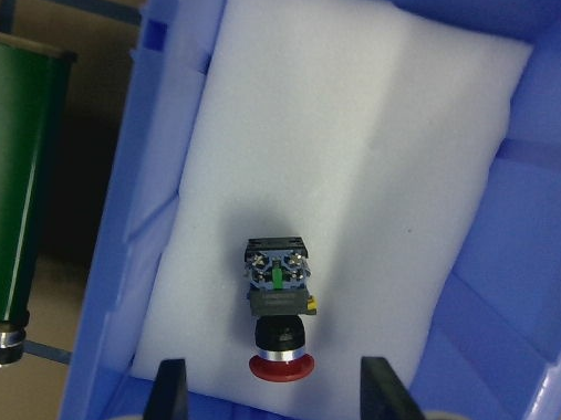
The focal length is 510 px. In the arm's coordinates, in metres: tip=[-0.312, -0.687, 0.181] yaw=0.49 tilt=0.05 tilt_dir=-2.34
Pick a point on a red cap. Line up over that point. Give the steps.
Red cap: at (274, 371)
Spot straight below the gripper: (268, 277)
Offset right in the image ≈ 0.002 m
Offset up in the image ≈ -0.053 m
Image right, in the arm's axes = (cos(yaw), sin(yaw)) = (cos(0.49), sin(0.49)) = (0.882, 0.471)
Image up, in the arm's axes = (-sin(yaw), cos(yaw)) = (-0.471, 0.882)
Move = offset right × image right + offset up × image up = 0.002 × (0.882, 0.471) + (-0.053) × (-0.471, 0.882) = (0.027, -0.046) m
Goal = tip + move = (-0.312, -0.687) + (0.027, -0.046) = (-0.285, -0.733) m
Length of the move = √(0.027² + (-0.046)²) = 0.053 m
Lined up to begin with (within 0.02 m)? 0.053 ≥ 0.02, so no
